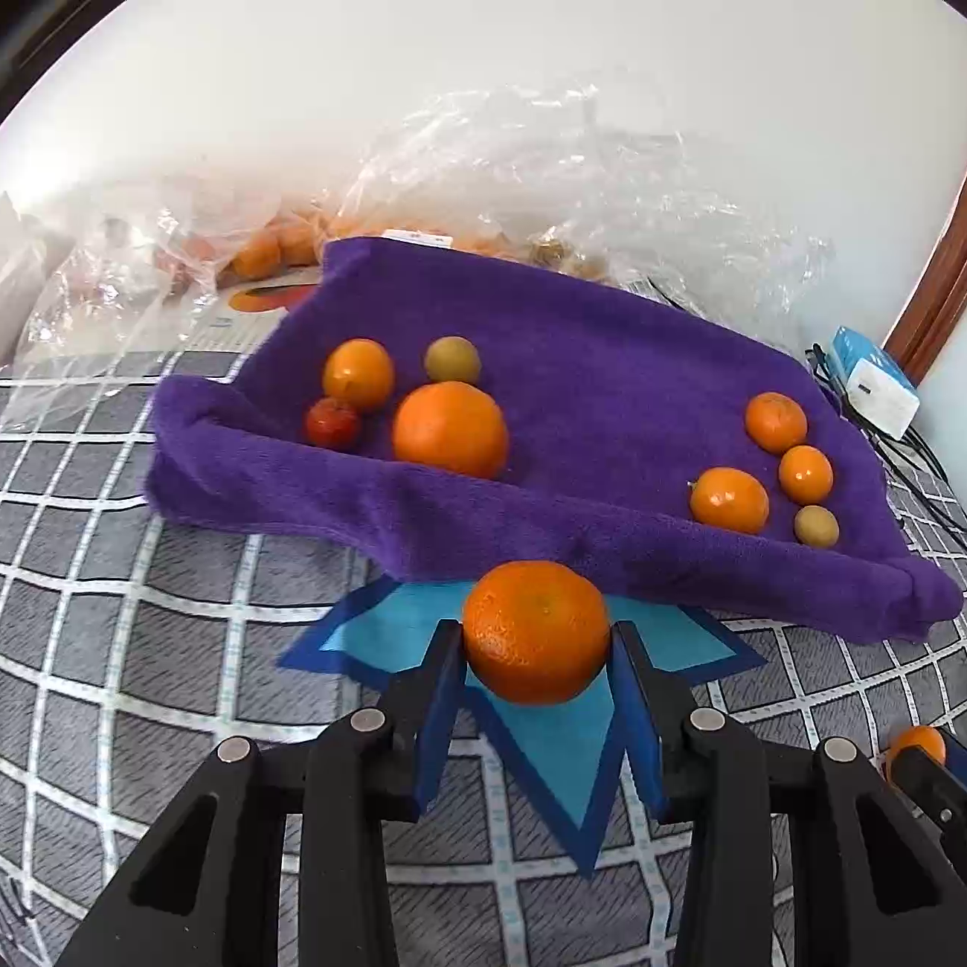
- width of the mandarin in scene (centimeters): 3.6
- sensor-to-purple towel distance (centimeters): 28.3
